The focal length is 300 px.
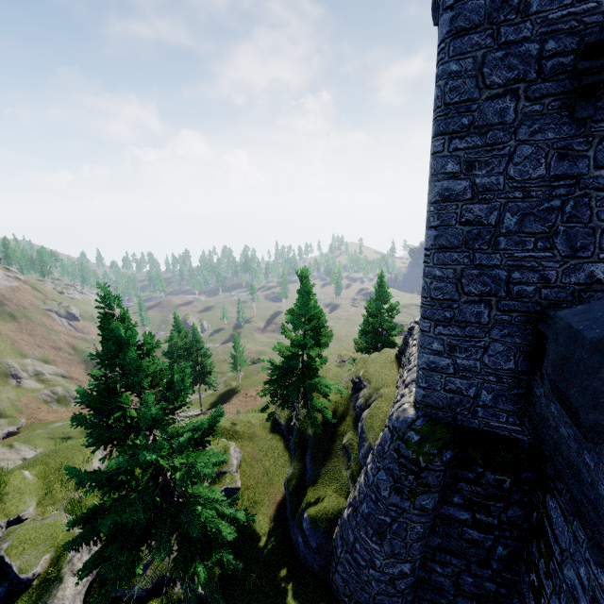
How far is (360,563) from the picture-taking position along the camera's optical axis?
34.3ft

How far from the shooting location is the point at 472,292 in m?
8.27

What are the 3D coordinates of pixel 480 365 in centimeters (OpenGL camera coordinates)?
(513, -183, -866)

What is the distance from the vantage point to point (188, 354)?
1665 inches

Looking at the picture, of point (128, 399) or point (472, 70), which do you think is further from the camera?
point (128, 399)

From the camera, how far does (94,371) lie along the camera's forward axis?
29.3 feet

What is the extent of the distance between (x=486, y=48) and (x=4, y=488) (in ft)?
84.2

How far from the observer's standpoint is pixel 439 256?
8391 mm

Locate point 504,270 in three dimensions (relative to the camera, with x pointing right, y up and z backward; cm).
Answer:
(524, 82, -782)

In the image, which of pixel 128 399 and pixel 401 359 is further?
pixel 401 359

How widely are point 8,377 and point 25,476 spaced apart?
62.3 m

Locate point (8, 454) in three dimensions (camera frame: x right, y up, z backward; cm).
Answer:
(-2518, -1310, -2595)

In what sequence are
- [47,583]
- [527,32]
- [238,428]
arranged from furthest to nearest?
[238,428] → [47,583] → [527,32]

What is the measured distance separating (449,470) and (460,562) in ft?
10.7

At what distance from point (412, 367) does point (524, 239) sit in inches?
272

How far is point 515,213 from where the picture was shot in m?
7.42

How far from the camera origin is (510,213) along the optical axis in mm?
7465

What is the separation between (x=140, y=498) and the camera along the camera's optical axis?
8516 mm

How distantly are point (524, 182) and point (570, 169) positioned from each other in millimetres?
856

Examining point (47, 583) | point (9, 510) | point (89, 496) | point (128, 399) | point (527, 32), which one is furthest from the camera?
point (89, 496)

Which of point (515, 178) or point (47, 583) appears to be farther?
point (47, 583)

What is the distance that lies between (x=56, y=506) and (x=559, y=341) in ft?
73.4

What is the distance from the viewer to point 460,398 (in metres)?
9.16
